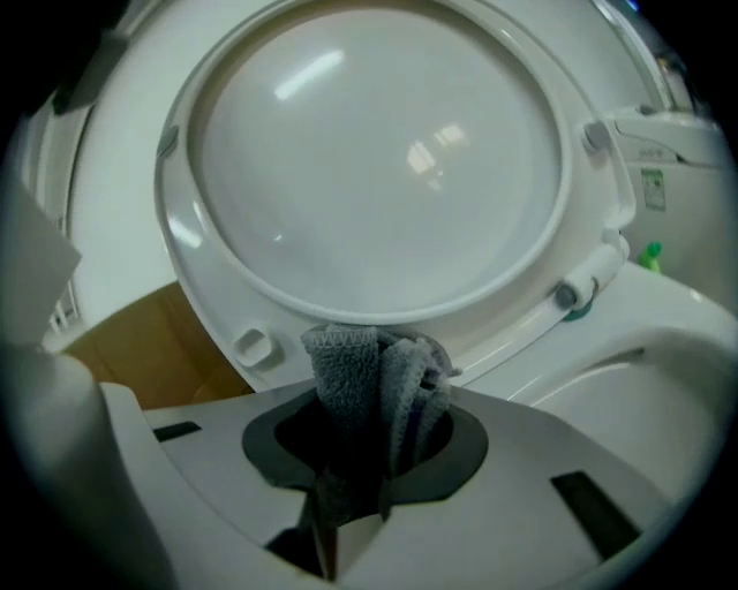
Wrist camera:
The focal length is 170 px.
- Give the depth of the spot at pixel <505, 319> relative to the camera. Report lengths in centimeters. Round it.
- 10 cm
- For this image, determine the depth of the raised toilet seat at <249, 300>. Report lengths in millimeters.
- 109 mm
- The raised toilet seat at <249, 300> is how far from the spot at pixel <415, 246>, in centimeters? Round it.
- 12 cm
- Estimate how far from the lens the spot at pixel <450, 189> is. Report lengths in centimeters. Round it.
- 9 cm
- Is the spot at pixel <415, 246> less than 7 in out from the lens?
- yes
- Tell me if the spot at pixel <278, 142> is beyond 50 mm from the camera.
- yes
